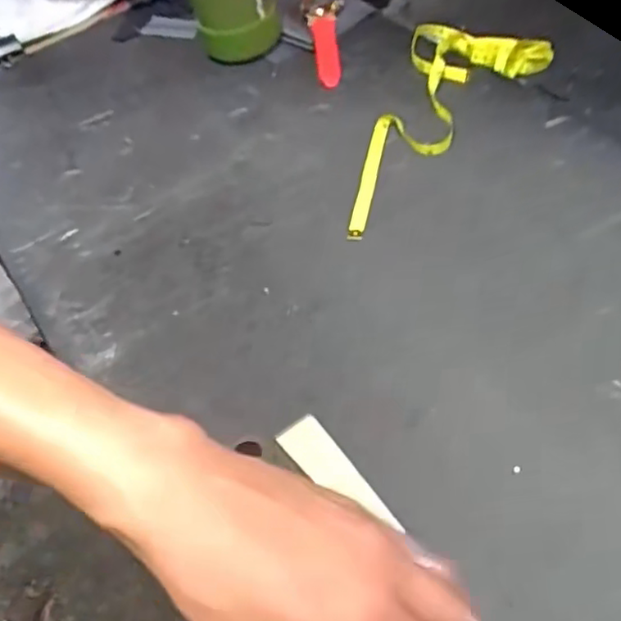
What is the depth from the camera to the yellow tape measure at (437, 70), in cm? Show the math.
Edge pixels: (347, 236), (553, 47)
Physical size across the view ≈ 27.1 cm
Apparent size = √((553 − 347)² + (236 − 47)²) = 280 px
Focal length ≈ 640 px
Distance from the camera = focal length × physical size / apparent size = 640 × 27.1 / 280 = 61.9 cm
